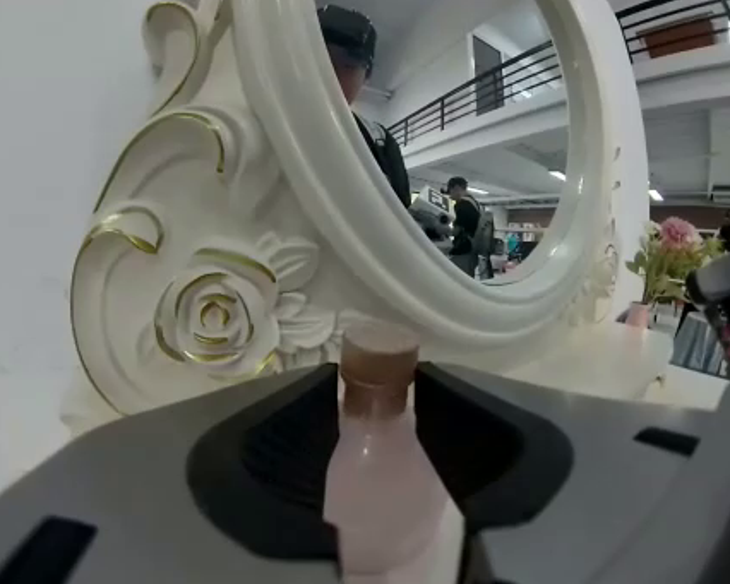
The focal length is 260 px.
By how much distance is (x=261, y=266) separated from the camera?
12.7 cm

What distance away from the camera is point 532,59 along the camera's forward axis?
2307 mm

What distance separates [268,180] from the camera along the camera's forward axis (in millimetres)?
121

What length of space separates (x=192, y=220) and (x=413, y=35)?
4.198 metres

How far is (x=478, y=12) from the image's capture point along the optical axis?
1.877m

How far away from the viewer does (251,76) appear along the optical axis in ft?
0.320

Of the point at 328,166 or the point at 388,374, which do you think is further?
the point at 328,166

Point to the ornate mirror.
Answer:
[266,62]

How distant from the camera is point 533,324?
0.242 m

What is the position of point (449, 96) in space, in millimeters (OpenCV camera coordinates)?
(1267, -2822, 2987)

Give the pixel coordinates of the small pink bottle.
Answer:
[386,507]

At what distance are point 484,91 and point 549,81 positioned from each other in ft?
3.361

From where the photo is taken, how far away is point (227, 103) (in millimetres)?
100

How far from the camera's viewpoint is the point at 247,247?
127mm

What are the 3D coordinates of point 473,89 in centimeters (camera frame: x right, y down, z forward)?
(155.5, -277.7, 274.5)

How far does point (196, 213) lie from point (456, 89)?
4.192 m

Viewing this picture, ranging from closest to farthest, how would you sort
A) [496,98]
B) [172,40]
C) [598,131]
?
1. [172,40]
2. [598,131]
3. [496,98]

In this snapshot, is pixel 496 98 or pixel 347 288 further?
pixel 496 98

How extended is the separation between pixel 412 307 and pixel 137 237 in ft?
0.530
